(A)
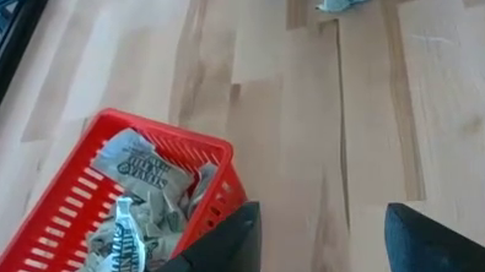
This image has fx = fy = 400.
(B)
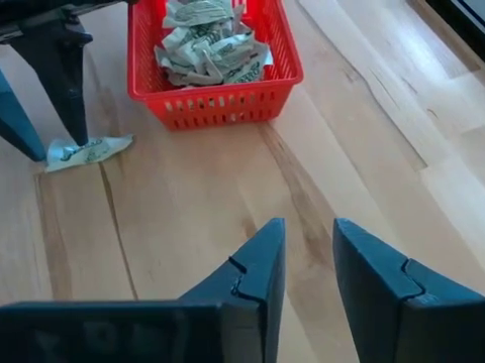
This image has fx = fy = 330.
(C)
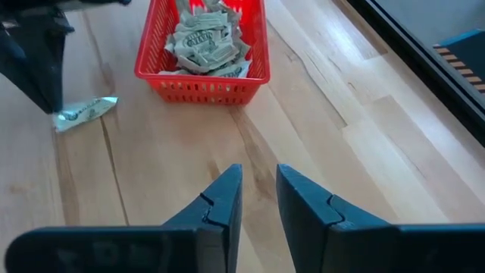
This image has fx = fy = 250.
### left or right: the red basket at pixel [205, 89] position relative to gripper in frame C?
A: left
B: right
A

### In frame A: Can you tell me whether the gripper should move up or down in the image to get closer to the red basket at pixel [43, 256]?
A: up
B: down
B

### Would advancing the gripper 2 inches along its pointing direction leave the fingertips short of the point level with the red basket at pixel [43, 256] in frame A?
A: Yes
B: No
A

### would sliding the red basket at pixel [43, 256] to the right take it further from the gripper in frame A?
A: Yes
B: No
B

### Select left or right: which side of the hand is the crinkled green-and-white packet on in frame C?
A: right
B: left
B

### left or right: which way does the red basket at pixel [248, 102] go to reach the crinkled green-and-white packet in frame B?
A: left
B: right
A

